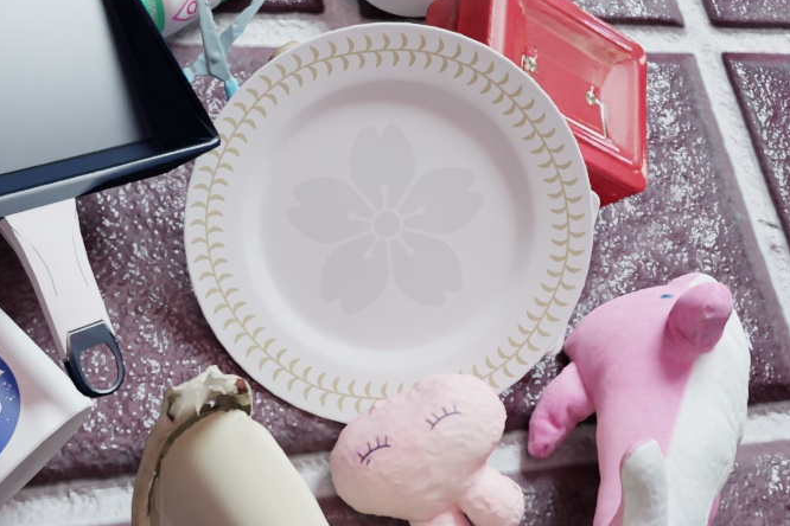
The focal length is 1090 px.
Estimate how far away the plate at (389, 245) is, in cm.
65.0
